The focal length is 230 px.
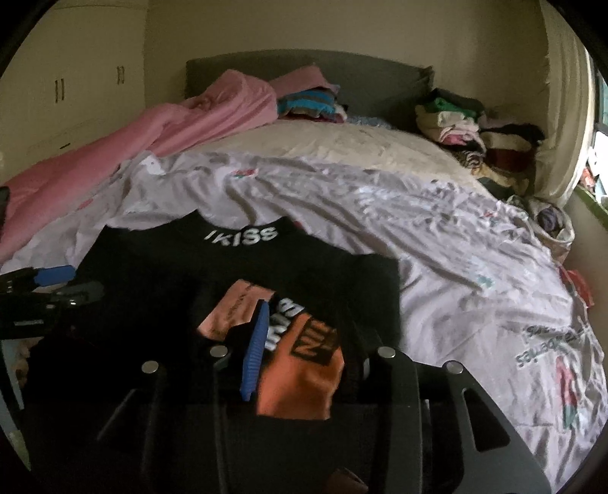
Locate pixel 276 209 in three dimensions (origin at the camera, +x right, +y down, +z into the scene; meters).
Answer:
(-0.041, -0.062, 0.360)

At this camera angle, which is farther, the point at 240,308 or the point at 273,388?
the point at 240,308

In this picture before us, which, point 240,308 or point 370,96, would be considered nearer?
point 240,308

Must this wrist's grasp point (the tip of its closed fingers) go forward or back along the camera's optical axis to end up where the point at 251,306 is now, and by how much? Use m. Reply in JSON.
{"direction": "forward", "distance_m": 0.068}

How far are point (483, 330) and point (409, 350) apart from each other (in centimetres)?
10.6

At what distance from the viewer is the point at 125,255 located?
0.780 feet

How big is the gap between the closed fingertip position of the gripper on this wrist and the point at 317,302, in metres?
0.086

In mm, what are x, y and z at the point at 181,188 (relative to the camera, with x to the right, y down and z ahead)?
(-239, -121, 407)

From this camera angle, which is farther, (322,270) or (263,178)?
(263,178)

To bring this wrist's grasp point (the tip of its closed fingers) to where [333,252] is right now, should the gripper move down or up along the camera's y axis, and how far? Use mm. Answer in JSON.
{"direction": "up", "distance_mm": 33}

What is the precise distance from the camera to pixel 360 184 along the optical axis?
0.470 meters

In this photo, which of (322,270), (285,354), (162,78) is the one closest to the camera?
(285,354)

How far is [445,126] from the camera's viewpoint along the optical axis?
1118mm

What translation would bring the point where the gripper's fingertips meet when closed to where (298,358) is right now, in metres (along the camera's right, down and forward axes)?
(-0.004, 0.045, 0.032)

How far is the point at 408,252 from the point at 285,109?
137.6 centimetres

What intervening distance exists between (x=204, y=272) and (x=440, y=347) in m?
0.257

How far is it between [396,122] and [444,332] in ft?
6.017

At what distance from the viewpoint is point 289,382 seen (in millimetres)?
146

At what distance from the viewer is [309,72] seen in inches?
53.19

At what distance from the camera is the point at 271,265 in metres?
0.249

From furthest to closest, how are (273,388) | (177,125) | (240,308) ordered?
(177,125)
(240,308)
(273,388)

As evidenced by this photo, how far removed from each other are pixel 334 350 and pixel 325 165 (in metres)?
0.470

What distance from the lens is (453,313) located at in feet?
0.715

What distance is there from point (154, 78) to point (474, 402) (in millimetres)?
3035

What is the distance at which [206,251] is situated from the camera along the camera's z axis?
0.856 feet

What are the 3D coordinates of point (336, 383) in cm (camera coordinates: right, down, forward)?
(2.4, 9.6, 14.6)

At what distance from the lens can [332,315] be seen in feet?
0.662
